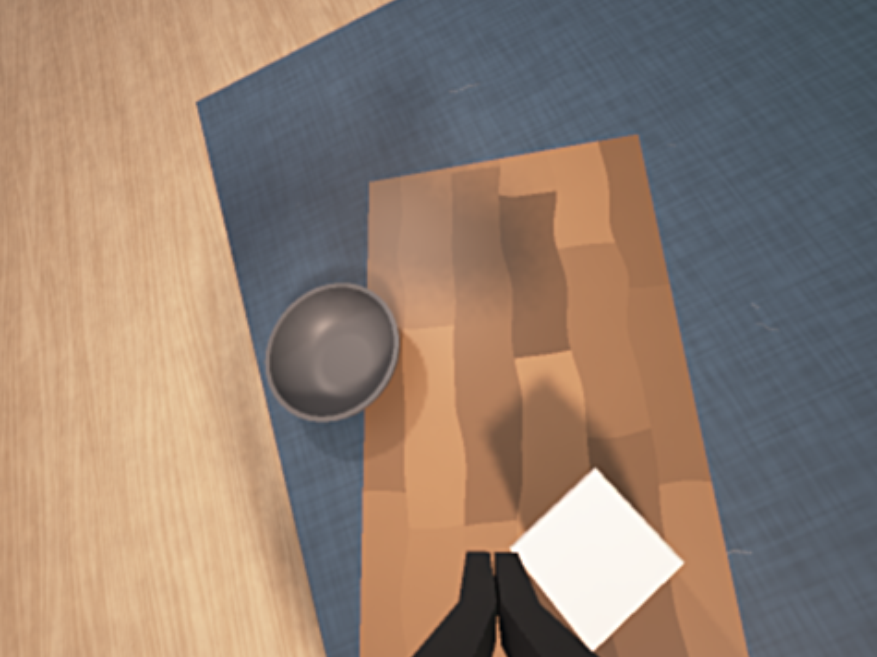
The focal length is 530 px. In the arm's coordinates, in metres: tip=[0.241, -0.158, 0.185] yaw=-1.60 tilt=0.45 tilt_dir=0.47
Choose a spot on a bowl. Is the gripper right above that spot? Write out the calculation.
Bowl: pixel (333, 353)
Spot straight below the gripper: (533, 543)
Gap right in the picture ≈ -0.143 m
Gap up in the picture ≈ 0.114 m
Picture right, in the arm's axes = (cos(yaw), sin(yaw)) = (cos(-1.60), sin(-1.60)) = (-0.029, -1.000)
Picture up, in the arm's axes = (-sin(yaw), cos(yaw)) = (1.000, -0.029)
Move = gap right × picture right + gap up × picture up = -0.143 × (-0.029, -1.000) + 0.114 × (1.000, -0.029) = (0.118, 0.140) m
Target = tip + move = (0.241, -0.158) + (0.118, 0.140) = (0.359, -0.018) m
Distance to move = √(0.118² + 0.140²) = 0.183 m
Lined up (within 0.02 m)? 0.183 ≥ 0.02, so no
